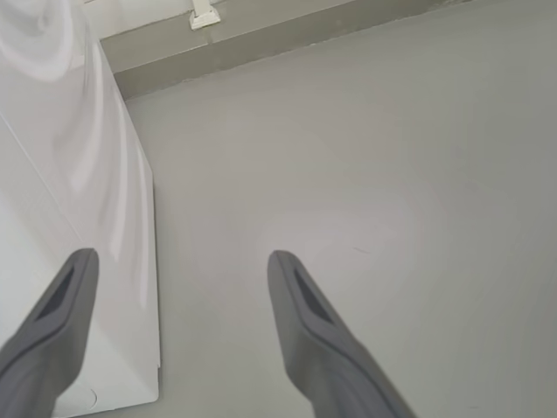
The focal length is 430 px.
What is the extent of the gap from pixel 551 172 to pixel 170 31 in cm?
77.8

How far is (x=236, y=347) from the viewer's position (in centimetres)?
50.9

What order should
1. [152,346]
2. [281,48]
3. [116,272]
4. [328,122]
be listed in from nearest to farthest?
[116,272] → [152,346] → [328,122] → [281,48]

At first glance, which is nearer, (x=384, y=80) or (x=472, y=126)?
(x=472, y=126)

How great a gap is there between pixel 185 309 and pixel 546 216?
17.79 inches

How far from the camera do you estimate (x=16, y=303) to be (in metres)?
0.288

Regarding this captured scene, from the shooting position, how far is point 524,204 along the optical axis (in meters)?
0.618

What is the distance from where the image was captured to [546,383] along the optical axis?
46.4 cm

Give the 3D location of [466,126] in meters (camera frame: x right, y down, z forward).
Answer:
(0.280, -0.128, 0.741)

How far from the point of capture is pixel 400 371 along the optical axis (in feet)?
1.581

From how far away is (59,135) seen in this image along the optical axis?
12.57 inches

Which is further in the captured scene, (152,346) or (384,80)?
(384,80)

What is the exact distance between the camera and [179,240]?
640 millimetres

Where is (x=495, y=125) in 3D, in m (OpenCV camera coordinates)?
(0.316, -0.126, 0.730)

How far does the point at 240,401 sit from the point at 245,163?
1.315 feet

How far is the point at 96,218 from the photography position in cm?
37.1

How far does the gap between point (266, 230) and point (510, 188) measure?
0.317 m

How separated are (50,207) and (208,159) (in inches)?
19.90

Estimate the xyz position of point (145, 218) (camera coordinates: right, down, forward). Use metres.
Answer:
(-0.186, 0.015, 0.587)

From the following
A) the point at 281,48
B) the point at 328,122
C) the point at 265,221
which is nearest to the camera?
the point at 265,221

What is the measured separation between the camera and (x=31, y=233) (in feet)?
0.812

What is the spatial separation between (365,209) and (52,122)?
0.451 meters

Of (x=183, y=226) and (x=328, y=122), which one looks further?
(x=328, y=122)
